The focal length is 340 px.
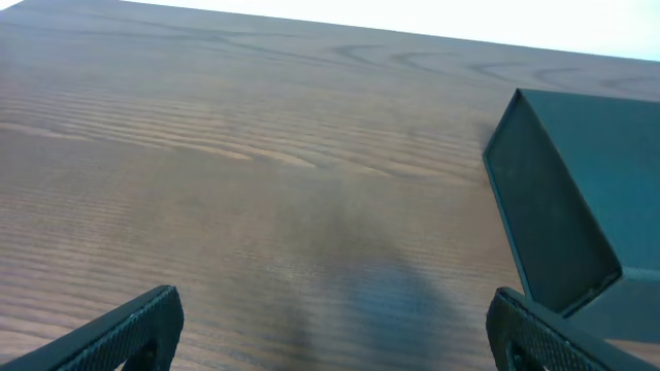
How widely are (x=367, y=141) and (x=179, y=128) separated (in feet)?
0.64

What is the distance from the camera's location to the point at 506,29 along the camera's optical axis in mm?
557

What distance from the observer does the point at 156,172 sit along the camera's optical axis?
0.981ft

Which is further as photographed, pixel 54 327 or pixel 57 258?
pixel 57 258

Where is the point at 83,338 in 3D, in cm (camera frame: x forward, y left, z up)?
(6.4, 4.8, -2.9)

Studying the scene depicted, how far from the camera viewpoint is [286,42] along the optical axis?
49.5 centimetres

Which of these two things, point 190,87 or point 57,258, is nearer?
point 57,258

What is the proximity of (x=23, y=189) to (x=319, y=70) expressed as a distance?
0.33 meters

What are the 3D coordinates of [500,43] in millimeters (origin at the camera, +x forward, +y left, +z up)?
(555, -281, 239)

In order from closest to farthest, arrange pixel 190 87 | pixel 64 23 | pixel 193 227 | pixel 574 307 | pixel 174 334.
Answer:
1. pixel 174 334
2. pixel 574 307
3. pixel 193 227
4. pixel 190 87
5. pixel 64 23

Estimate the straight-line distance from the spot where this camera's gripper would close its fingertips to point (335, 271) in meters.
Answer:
0.15

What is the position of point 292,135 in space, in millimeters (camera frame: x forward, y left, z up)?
(349, 42, 53)

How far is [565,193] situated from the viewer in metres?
0.21

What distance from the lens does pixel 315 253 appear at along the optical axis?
0.26 metres

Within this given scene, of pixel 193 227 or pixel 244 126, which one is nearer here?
pixel 193 227

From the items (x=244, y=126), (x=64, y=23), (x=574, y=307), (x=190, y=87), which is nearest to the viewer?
(x=574, y=307)

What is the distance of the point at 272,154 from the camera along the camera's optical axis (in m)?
0.33

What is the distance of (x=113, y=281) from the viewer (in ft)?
0.75

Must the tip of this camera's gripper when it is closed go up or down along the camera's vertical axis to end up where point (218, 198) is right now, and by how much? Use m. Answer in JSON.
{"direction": "up", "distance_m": 0.024}

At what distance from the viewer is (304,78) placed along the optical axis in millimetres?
429

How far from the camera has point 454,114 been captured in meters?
0.40

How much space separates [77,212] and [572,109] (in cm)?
40.2

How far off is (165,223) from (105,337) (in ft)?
0.71

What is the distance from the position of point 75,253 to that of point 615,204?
0.36 m

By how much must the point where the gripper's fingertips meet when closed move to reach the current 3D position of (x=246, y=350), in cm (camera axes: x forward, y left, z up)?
(10.9, 5.2, -6.7)

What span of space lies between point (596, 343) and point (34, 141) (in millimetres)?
423

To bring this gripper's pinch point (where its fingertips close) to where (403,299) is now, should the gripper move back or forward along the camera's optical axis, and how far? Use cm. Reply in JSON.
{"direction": "forward", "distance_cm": 14.0}
